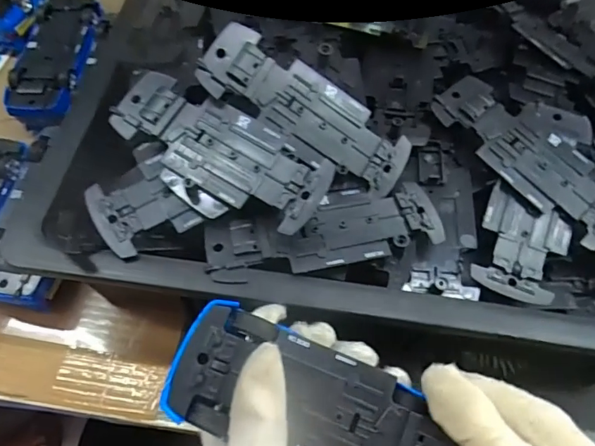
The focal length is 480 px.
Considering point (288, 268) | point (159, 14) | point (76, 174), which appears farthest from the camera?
point (159, 14)

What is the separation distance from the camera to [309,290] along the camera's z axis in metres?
0.244

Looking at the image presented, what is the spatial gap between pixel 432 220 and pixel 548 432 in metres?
0.117

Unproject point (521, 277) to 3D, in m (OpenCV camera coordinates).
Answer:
(0.125, 0.030, 0.265)

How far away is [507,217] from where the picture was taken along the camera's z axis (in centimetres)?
27.8

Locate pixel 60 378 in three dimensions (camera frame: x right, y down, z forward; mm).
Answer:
(-151, 99, 304)

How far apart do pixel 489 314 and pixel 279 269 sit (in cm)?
11.1

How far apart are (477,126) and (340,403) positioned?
0.614 ft

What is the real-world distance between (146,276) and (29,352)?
12.9cm

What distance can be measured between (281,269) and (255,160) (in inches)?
2.37

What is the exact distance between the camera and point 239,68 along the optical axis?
264 mm

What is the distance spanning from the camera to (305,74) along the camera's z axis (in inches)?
10.76

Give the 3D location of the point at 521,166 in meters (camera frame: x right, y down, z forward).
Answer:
(0.133, -0.034, 0.283)

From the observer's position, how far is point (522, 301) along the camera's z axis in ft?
0.859

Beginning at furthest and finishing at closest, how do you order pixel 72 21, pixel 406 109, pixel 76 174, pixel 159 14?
1. pixel 72 21
2. pixel 159 14
3. pixel 406 109
4. pixel 76 174

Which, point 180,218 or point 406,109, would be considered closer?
point 180,218

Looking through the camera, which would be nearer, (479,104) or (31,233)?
(31,233)

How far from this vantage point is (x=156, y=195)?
25.9 centimetres

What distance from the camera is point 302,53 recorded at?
29.5 centimetres

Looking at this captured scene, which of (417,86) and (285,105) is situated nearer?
(285,105)

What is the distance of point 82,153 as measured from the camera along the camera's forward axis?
0.935ft

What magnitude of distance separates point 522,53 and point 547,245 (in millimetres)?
168

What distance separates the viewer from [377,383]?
20.0 cm
